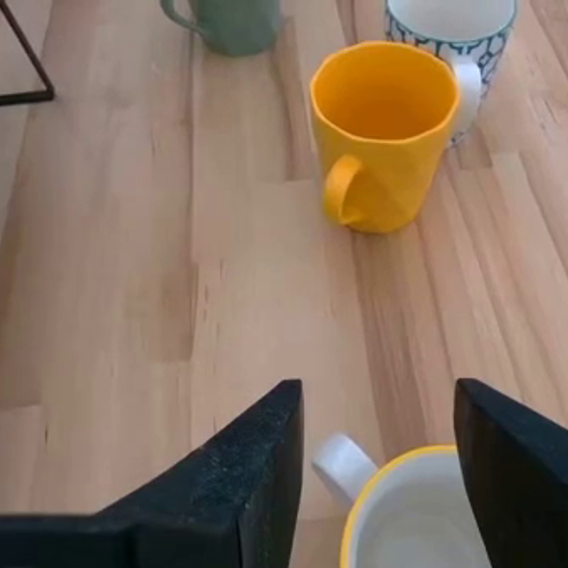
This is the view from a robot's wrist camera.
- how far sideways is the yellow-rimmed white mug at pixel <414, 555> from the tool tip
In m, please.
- 0.027m to the right
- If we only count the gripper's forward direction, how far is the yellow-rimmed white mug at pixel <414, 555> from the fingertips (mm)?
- approximately 114mm
